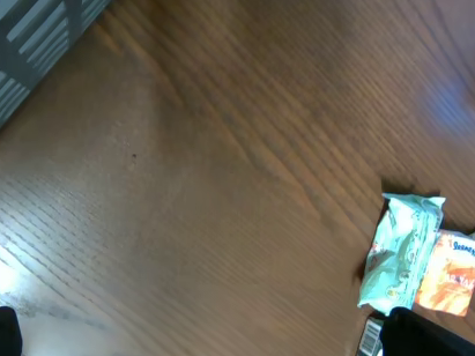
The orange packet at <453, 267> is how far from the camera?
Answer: 34.9 centimetres
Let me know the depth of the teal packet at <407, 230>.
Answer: 33.0 centimetres
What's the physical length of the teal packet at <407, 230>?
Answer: 10.9 centimetres
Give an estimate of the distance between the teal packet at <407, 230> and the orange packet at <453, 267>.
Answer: 6.8 centimetres
